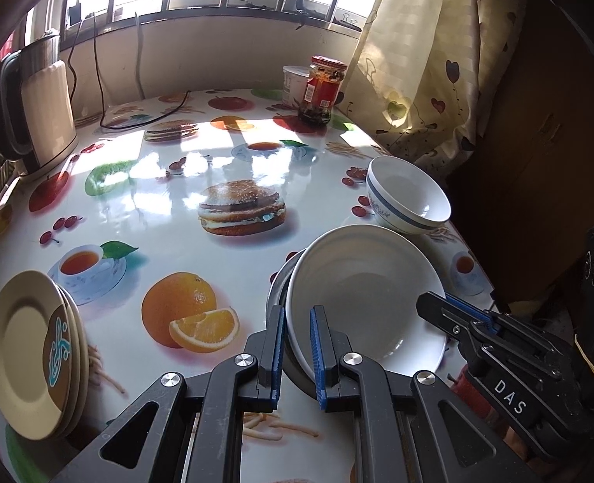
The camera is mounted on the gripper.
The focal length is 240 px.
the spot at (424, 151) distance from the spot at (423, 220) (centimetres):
46
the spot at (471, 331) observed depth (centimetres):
10
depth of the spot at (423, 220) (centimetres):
21
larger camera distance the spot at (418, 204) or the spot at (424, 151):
spot at (424, 151)
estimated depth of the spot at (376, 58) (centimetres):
44
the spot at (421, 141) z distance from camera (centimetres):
55
